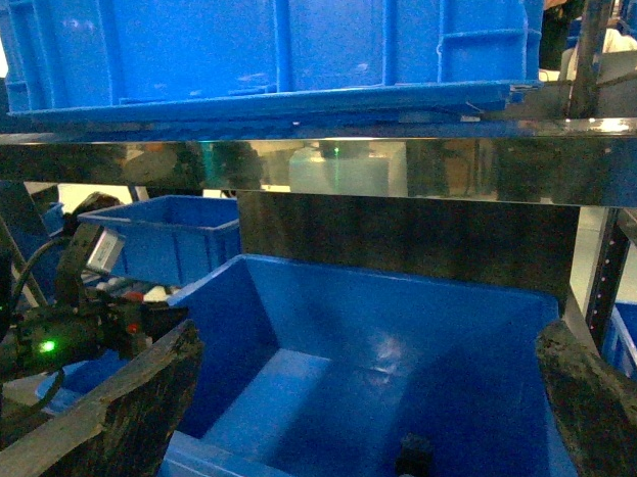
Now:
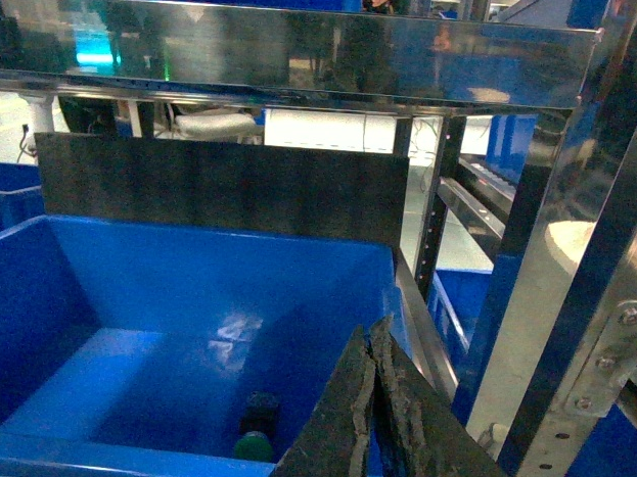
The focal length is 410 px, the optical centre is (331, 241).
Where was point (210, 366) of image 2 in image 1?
[369, 396]
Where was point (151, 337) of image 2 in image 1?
[320, 362]
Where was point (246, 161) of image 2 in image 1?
[406, 211]
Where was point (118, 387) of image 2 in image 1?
[293, 406]
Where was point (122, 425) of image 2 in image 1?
[297, 441]
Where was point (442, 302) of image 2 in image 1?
[622, 342]
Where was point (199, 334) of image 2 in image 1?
[360, 364]
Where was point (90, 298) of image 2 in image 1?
[272, 323]
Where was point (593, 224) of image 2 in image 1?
out of view
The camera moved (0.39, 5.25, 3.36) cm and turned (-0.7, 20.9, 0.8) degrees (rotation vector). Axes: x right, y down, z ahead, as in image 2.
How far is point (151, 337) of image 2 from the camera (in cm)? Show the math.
Same point in image 1: (320, 362)
Lens distortion: small
Corrected for the turn = (320, 362) rotated by (0.7, -20.9, -0.8) degrees = (164, 367)
Disparity in y = 367 − 337 = 30 px
Pixels from centre = 367 − 241 = 126 px
Depth = (focal length × move down − pixels from centre × move ahead) / disparity = (410 × 5.25 − 126 × 3.36) / 30 = (2152.5 − 423.36) / 30 = 1729.14 / 30 = 57.6 cm
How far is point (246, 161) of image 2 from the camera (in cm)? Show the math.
Same point in image 1: (406, 211)
Lens distortion: small
Corrected for the turn = (406, 211) rotated by (0.7, -20.9, -0.8) degrees = (254, 206)
Disparity in y = 206 − 161 = 45 px
Pixels from centre = 206 − 241 = -35 px
Depth = (focal length × move down − pixels from centre × move ahead) / disparity = (410 × 5.25 − (-35) × 3.36) / 45 = (2152.5 − (-117.6)) / 45 = 2270.1 / 45 = 50.4 cm
